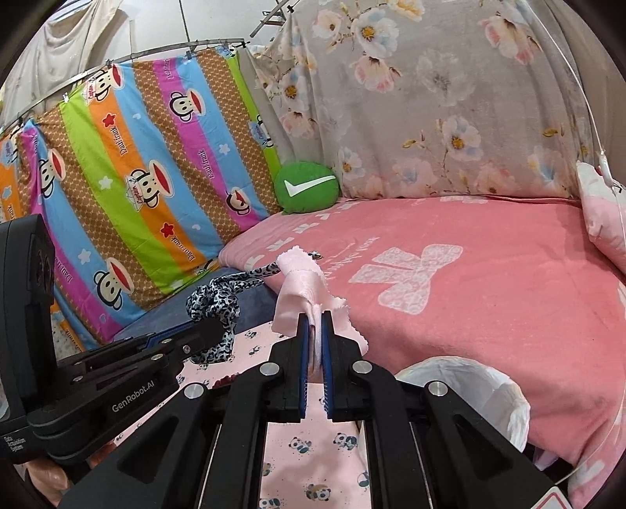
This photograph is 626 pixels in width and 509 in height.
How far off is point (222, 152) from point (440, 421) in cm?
123.0

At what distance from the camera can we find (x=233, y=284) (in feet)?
0.549

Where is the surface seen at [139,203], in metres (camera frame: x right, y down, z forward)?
(-0.730, -0.249, 0.796)

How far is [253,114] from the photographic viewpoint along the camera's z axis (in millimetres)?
1088

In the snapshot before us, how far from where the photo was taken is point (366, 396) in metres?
0.070

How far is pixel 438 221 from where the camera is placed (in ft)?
2.282

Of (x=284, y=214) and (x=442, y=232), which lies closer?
(x=442, y=232)

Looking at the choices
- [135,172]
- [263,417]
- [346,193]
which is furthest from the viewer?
[346,193]

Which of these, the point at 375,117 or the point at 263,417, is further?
the point at 375,117

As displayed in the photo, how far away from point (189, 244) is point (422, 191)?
41.40 inches

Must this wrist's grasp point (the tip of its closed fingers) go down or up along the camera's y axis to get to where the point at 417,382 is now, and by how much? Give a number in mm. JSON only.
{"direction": "down", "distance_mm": 159}

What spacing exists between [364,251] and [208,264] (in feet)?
2.591

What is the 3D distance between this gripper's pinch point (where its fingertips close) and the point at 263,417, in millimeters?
71

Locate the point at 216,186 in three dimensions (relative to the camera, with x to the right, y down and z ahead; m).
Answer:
(-0.462, -0.362, 1.037)

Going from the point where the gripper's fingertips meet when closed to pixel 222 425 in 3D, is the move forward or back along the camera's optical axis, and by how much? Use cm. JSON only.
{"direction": "back", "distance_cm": 7.7}

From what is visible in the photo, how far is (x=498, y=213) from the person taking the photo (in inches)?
23.40

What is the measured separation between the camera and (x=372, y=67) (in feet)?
2.269

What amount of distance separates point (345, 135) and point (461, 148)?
1.734ft

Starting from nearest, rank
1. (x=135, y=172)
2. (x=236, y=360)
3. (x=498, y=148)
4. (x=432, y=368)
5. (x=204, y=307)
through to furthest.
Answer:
(x=204, y=307), (x=432, y=368), (x=236, y=360), (x=498, y=148), (x=135, y=172)

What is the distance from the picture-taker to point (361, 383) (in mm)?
74

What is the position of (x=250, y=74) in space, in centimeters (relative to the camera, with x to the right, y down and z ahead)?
(-34.4, -101.9, 97.9)

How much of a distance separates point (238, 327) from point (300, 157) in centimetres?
95.9

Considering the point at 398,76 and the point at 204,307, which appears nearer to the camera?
the point at 204,307

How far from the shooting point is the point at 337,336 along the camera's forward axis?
0.326 ft

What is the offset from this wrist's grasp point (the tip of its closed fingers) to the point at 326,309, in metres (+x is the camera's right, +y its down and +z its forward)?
(0.005, -0.011, 0.003)

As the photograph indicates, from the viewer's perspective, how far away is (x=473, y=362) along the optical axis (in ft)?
0.964

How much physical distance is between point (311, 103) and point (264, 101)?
0.903 ft
